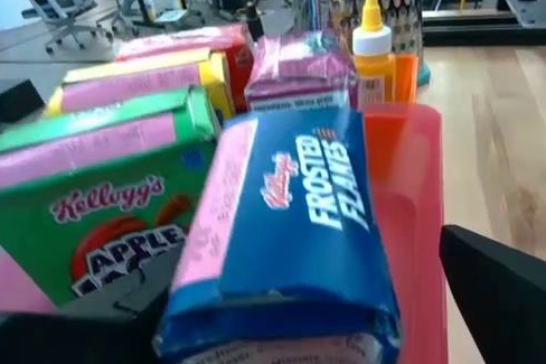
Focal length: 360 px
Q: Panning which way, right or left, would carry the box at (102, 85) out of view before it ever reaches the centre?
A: right
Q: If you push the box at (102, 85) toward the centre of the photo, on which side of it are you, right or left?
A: left
